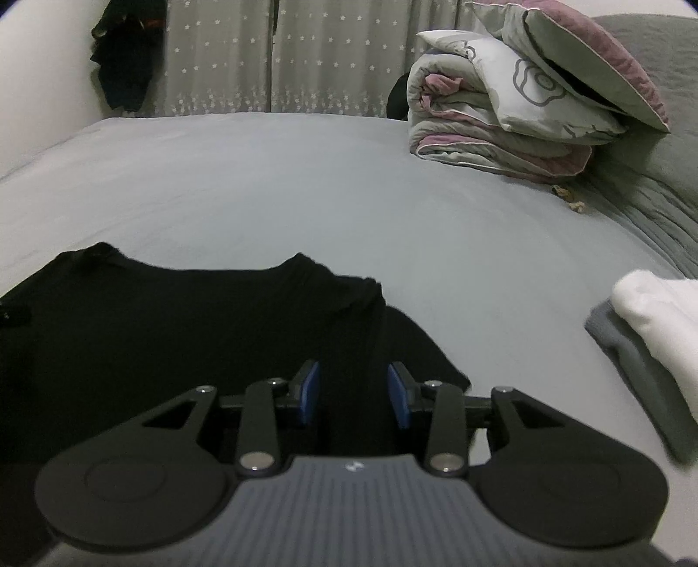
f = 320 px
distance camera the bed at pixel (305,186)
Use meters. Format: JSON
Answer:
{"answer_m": 0.466}
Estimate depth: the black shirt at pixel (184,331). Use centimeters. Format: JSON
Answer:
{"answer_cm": 21.2}
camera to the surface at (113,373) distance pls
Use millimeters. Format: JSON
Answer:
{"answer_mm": 172}
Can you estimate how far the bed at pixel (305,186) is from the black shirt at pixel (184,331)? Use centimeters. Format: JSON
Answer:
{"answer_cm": 31.9}
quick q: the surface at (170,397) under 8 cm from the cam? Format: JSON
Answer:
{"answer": false}
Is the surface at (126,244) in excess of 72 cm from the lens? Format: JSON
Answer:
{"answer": false}
